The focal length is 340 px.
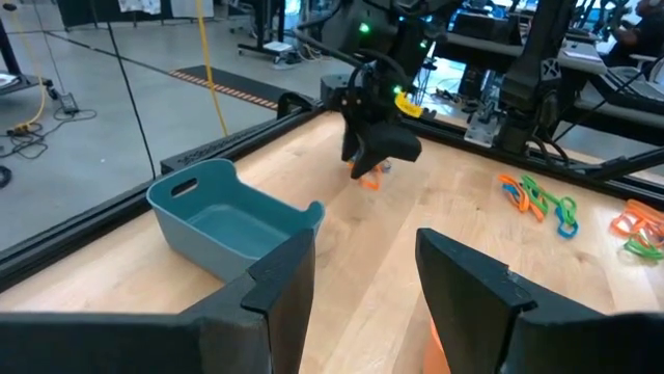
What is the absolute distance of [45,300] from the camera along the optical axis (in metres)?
0.266

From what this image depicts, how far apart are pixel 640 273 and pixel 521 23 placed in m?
0.751

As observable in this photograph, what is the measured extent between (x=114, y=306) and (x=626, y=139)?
1.054 meters

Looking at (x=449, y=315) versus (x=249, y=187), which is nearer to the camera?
(x=449, y=315)

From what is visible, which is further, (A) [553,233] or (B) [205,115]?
(B) [205,115]

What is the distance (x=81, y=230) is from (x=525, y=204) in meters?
0.537

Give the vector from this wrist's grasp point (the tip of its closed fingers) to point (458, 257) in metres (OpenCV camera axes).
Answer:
(0.020, -0.003, -0.027)

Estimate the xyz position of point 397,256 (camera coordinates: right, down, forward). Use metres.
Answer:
(0.069, 0.071, 0.367)

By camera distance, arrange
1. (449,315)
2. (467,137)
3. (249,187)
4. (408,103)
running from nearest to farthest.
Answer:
1. (449,315)
2. (249,187)
3. (408,103)
4. (467,137)

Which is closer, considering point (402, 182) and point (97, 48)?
point (402, 182)

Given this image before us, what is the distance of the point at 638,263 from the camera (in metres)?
0.412

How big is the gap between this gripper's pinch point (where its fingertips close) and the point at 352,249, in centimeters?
26.0

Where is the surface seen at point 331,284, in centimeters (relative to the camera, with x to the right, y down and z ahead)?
(-0.3, 8.9, 32.2)

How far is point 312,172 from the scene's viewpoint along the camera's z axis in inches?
19.35

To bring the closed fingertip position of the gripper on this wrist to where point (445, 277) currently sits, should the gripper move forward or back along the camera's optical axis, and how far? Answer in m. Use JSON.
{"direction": "back", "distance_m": 0.025}

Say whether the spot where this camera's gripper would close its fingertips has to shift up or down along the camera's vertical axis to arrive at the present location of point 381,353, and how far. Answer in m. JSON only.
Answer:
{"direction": "down", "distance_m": 0.112}

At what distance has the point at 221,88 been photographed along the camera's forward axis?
10.605 feet

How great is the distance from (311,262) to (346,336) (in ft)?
0.686

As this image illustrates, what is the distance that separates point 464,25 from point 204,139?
6.358 feet

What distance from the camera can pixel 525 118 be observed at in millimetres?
571

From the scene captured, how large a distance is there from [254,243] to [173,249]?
0.256ft

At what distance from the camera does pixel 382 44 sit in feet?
1.200

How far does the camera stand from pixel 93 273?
29.5 centimetres

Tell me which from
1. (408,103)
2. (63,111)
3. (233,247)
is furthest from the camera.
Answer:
(63,111)

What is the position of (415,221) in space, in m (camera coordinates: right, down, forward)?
(0.102, 0.039, 0.425)

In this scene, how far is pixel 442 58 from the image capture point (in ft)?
3.200

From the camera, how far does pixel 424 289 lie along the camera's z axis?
0.099 m
